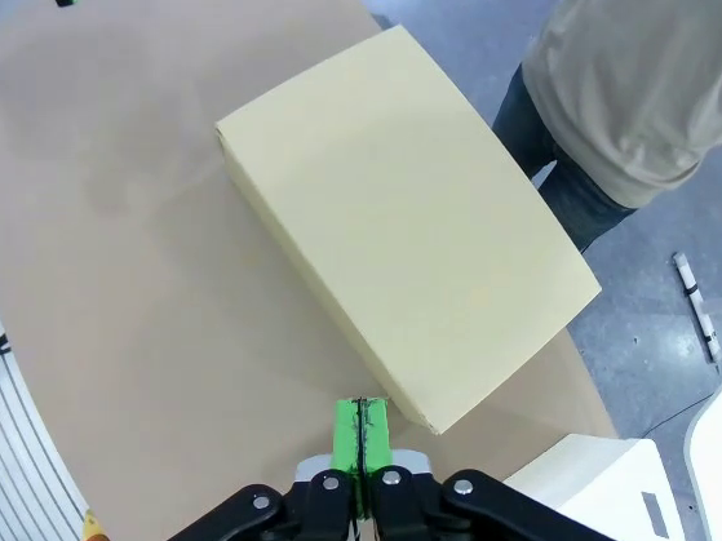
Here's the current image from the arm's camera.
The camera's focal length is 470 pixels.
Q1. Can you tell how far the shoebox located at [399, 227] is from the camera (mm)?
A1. 398

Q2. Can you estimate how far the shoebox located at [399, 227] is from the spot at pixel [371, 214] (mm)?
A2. 27

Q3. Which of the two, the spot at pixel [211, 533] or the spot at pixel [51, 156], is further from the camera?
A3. spot at pixel [51, 156]

